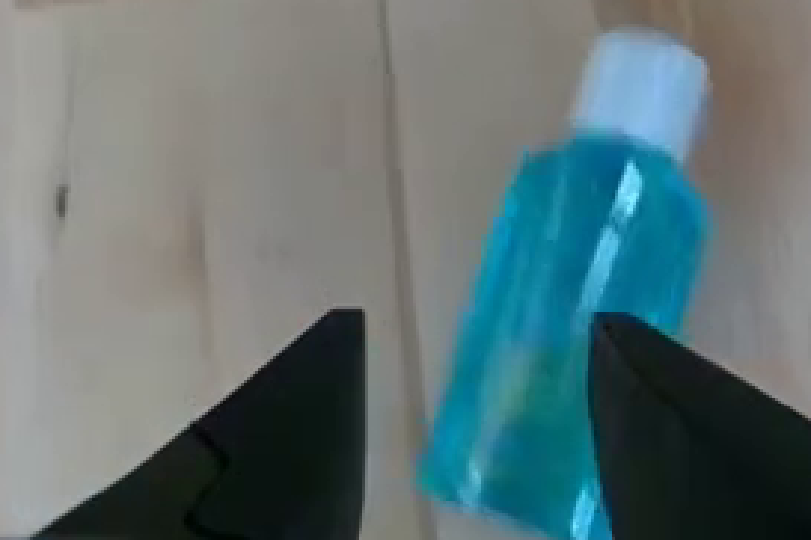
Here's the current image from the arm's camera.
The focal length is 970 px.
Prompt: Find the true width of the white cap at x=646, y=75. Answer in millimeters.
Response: About 24 mm.

